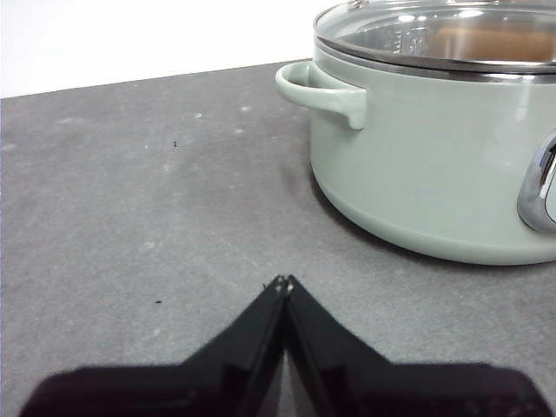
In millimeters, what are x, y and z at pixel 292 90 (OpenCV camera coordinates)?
(5, -72, 241)

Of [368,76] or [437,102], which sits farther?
[368,76]

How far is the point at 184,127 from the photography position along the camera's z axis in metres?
0.517

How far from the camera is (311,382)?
8.2cm

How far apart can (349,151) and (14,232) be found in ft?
1.003

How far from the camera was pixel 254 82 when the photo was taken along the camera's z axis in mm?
649

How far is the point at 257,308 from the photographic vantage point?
4.11 inches

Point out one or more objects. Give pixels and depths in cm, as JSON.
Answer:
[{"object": "lid", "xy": [434, 36], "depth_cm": 36.5}]

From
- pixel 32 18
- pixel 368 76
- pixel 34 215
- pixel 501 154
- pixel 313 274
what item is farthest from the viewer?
pixel 32 18

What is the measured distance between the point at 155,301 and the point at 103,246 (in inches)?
3.42

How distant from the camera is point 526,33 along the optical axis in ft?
1.128

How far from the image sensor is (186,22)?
676 millimetres

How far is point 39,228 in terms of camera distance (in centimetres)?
35.7

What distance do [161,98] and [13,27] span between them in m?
0.271

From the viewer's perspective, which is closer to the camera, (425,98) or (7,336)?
(425,98)

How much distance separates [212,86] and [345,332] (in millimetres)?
616

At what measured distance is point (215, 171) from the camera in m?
0.418

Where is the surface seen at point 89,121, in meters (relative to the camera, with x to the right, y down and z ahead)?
(-0.277, -0.124, 0.561)
